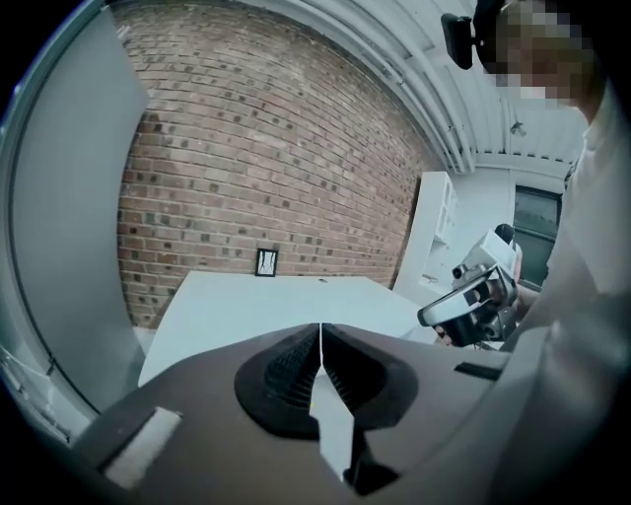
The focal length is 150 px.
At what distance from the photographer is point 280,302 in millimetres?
588

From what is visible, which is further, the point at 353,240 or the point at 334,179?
the point at 353,240

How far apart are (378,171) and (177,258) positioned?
55.89 inches

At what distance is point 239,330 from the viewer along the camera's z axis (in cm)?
37.6

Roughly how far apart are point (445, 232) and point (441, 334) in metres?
1.882

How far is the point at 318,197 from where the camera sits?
865mm

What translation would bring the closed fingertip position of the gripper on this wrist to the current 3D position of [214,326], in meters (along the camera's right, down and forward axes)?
(-0.306, 0.168, 0.245)

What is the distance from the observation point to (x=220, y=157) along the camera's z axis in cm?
55.0

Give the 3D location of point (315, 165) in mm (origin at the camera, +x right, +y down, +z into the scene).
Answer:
(-7, -498, 798)

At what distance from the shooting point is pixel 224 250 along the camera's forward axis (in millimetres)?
674

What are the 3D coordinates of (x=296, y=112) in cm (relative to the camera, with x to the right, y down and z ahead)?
(-11.6, -76.4, 64.8)

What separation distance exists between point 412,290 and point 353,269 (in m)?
0.727

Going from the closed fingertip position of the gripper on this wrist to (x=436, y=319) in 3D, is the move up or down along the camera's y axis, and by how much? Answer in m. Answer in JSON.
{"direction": "down", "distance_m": 0.033}

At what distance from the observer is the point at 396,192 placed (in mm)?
1242

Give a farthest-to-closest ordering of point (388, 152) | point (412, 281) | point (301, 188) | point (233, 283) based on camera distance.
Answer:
point (412, 281) > point (388, 152) > point (301, 188) > point (233, 283)

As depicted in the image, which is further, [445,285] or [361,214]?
[445,285]

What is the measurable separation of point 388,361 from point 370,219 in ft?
3.920

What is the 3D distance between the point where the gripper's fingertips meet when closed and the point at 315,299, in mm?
597

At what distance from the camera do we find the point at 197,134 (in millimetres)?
461

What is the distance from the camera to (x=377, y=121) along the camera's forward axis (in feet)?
3.031

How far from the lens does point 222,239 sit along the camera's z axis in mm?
657

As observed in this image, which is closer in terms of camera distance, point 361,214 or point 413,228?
point 361,214

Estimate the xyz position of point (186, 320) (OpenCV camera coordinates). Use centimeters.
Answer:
(-38.4, 20.5, 33.3)

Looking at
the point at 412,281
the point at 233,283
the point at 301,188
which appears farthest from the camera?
the point at 412,281

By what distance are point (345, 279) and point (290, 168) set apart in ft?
2.664

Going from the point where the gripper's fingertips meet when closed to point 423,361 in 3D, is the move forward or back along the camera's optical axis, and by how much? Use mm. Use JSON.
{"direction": "back", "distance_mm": 64}

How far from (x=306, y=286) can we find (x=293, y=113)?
96.4 centimetres
